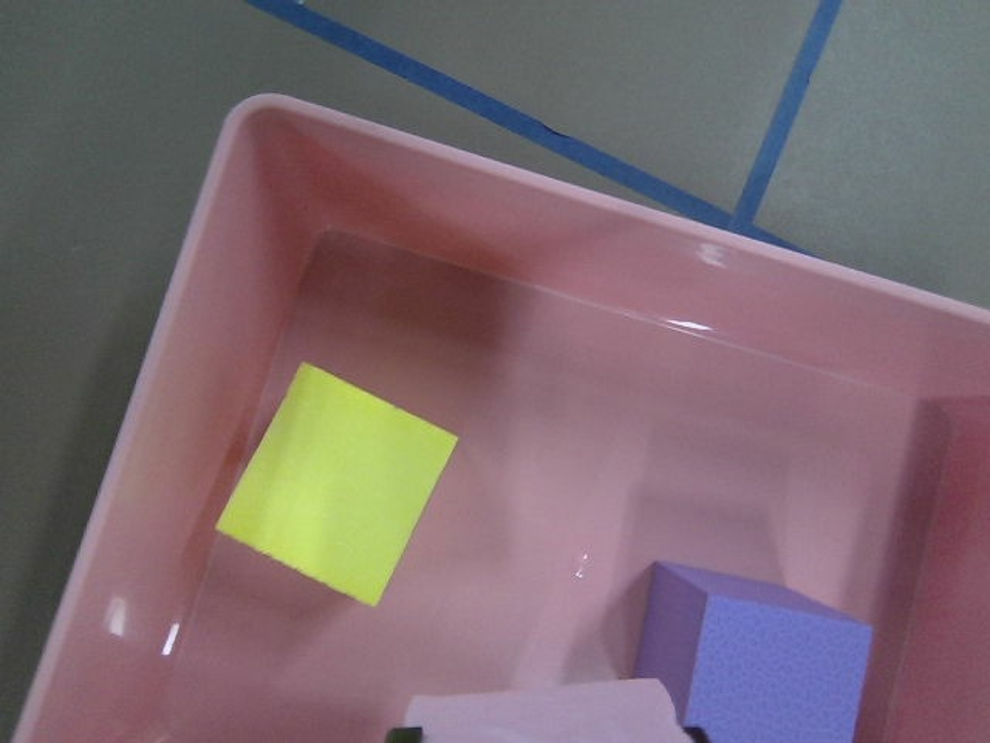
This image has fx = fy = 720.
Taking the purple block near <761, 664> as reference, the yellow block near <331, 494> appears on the left side in the photo.
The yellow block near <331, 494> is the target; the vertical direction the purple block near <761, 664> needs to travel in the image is up.
